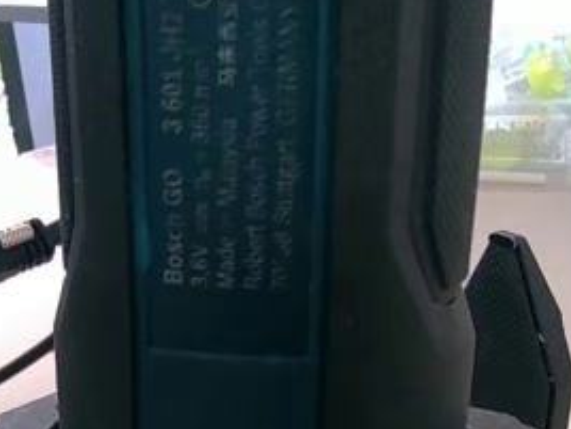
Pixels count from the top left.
<question>Where along the depth axis is the spot at column 356, row 389, counting from the camera?
(1) 4 centimeters
(2) 1 centimeter
(3) 6 centimeters
(4) 2 centimeters</question>
<answer>3</answer>
<question>Determine the additional camera distance of the spot at column 508, row 88 over the spot at column 350, row 291.
(1) 52 centimeters
(2) 24 centimeters</question>
<answer>1</answer>
<question>For this image, determine the depth of the spot at column 292, row 289.
(1) 2 centimeters
(2) 4 centimeters
(3) 6 centimeters</question>
<answer>3</answer>
<question>How much distance separates the camera from the spot at column 177, row 176?
(1) 6 centimeters
(2) 4 centimeters</question>
<answer>1</answer>
<question>how far away is the spot at column 260, row 393 from the camera in this shot
(1) 10 centimeters
(2) 2 centimeters
(3) 6 centimeters
(4) 4 centimeters</question>
<answer>3</answer>
